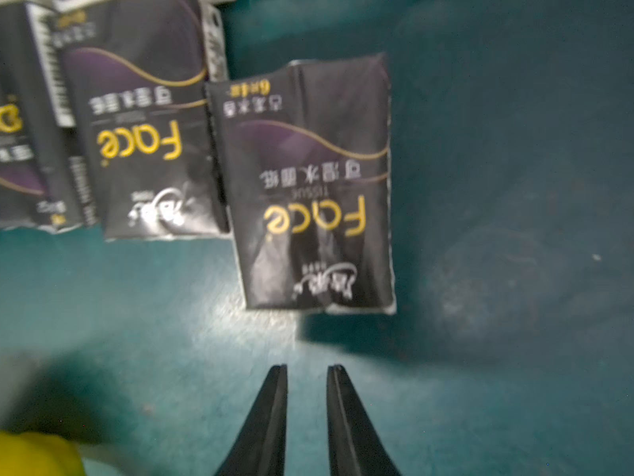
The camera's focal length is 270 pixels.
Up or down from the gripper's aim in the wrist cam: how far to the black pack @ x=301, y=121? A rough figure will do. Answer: up by 8 cm
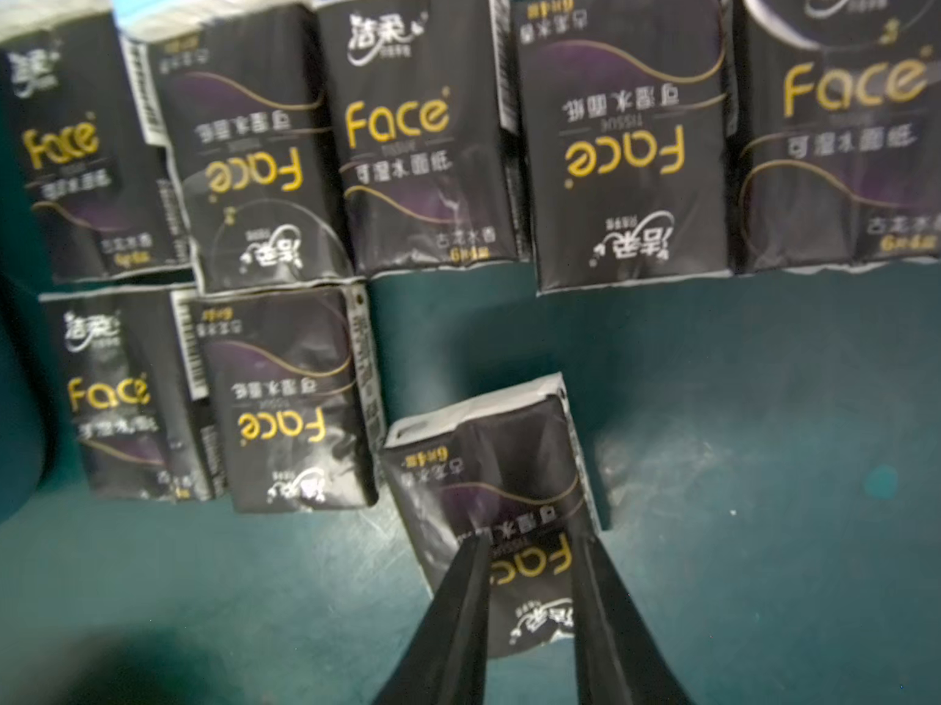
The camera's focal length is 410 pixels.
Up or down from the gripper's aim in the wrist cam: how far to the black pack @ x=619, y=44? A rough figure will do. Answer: up by 10 cm
